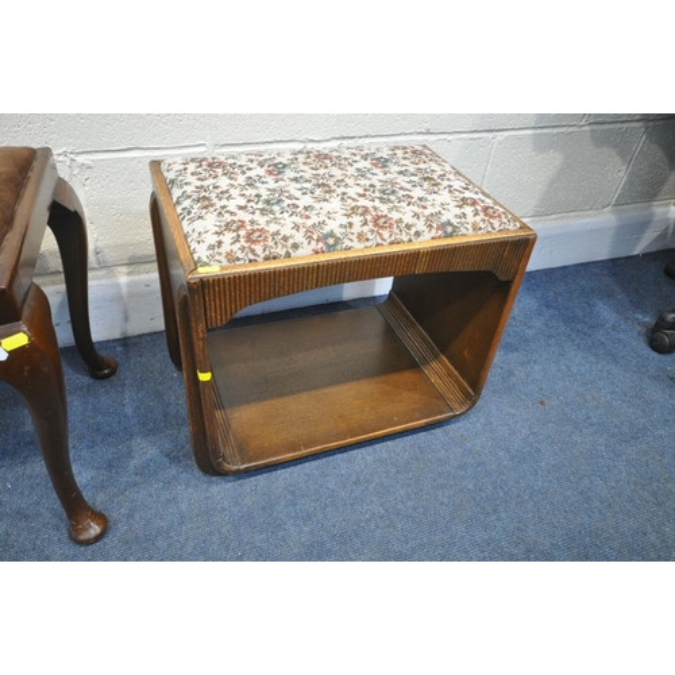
distance camera the tapestry seat cushion
A: 1057 millimetres B: 1984 millimetres C: 563 millimetres
A: 1057 millimetres

Which sits in front relative to the camera, the reeded wood trim at (355, 270) or the wooden shelf?
A: the wooden shelf B: the reeded wood trim
B: the reeded wood trim

What size is the reeded wood trim at (355, 270) along its longest edge?
A: 444 millimetres B: 798 millimetres
A: 444 millimetres

